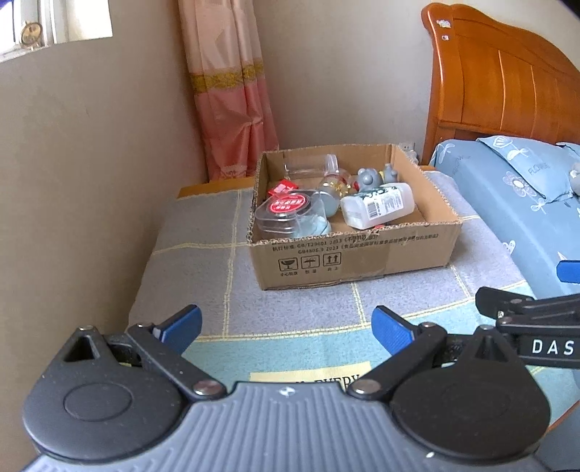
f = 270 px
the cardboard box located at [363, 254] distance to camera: 282 mm
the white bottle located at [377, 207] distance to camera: 311 mm
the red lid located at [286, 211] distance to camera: 291 mm
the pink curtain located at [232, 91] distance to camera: 655 mm
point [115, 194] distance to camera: 363 mm
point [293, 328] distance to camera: 277 mm
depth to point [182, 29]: 535 mm
